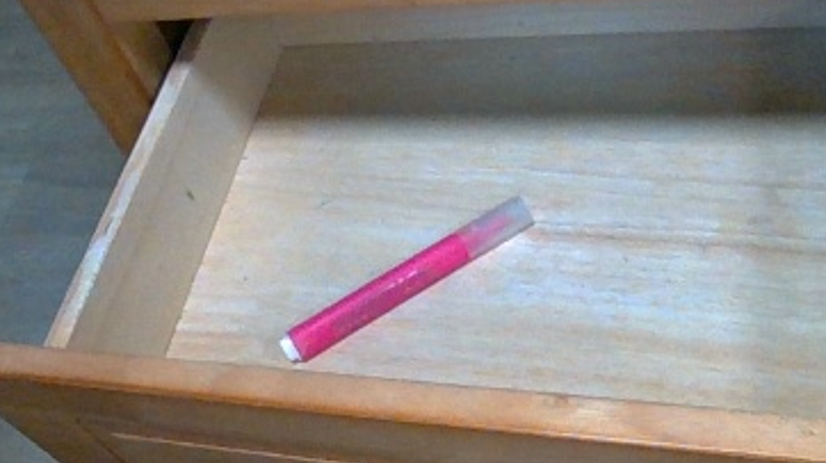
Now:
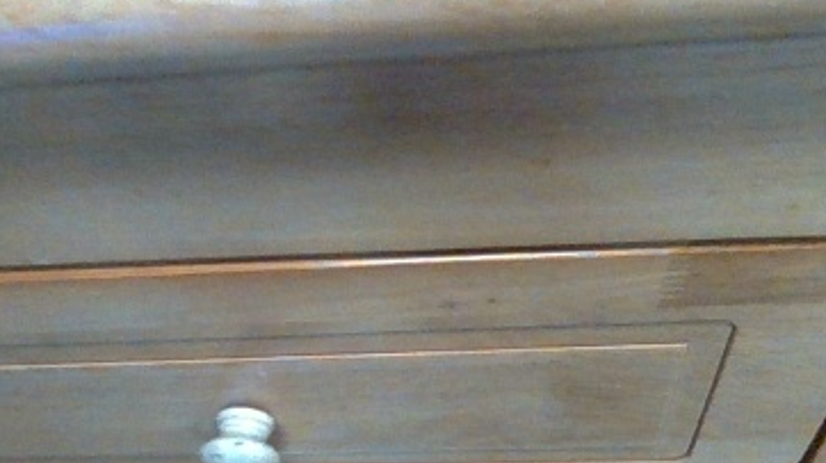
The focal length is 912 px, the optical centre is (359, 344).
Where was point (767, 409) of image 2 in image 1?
out of view
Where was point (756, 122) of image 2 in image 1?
out of view
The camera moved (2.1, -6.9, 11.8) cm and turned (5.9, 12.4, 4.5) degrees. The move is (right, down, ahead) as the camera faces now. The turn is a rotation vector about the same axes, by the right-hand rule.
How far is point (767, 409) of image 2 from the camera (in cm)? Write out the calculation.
In image 1: out of view, so can't triangulate
Estimated depth ≈ 27.5 cm
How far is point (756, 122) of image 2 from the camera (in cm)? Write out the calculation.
In image 1: out of view, so can't triangulate
Estimated depth ≈ 17.8 cm
